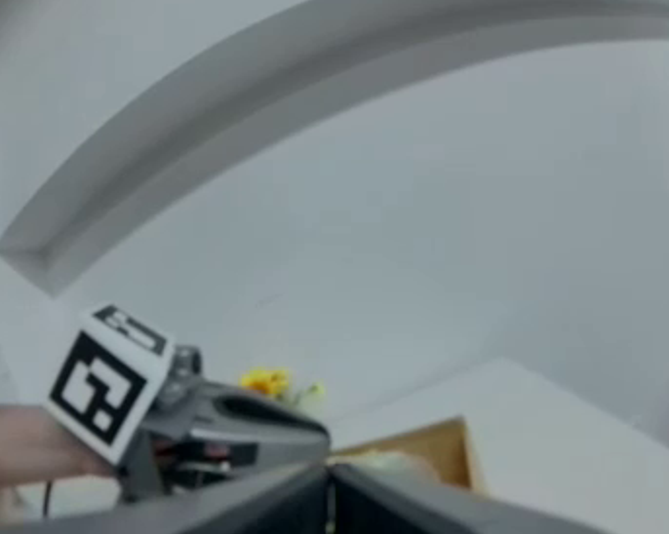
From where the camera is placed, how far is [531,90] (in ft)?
1.868

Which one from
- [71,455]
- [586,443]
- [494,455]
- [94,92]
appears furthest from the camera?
[94,92]

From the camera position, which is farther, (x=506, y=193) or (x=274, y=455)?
(x=506, y=193)

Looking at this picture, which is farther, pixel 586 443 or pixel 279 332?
pixel 279 332

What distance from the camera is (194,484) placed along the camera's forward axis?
150 millimetres

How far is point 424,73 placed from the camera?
1.938 ft

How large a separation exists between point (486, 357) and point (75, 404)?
60.9 centimetres

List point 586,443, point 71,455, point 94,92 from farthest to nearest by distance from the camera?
point 94,92 → point 586,443 → point 71,455

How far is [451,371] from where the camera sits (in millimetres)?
522

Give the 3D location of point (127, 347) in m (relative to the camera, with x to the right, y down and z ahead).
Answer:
(-0.115, 0.041, 0.138)

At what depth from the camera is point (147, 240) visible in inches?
23.83

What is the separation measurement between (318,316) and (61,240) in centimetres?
73.9

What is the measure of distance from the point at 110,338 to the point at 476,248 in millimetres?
577

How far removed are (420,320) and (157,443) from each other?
0.488m

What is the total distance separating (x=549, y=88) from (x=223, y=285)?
2.793ft

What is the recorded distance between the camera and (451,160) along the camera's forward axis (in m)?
0.567

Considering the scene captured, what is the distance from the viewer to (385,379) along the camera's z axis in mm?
533

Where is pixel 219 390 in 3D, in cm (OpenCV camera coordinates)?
(-9.4, 9.7, 21.2)

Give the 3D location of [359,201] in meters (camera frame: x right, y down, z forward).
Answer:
(0.049, -0.127, 0.572)

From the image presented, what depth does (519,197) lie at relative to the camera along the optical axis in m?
0.549

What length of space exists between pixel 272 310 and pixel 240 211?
0.213 metres

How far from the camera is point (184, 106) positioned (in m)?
0.558
